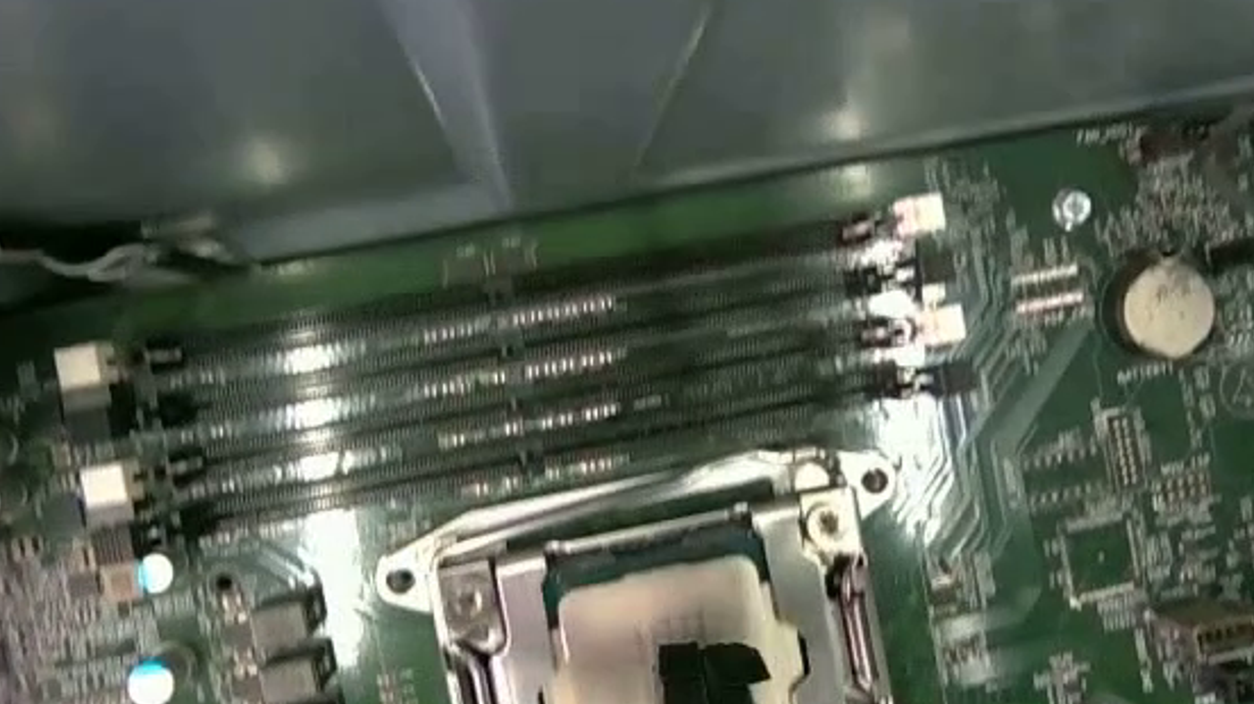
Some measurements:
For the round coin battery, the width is 23 mm.
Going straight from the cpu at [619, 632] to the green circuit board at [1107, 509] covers 104 mm.
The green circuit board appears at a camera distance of 186 mm.
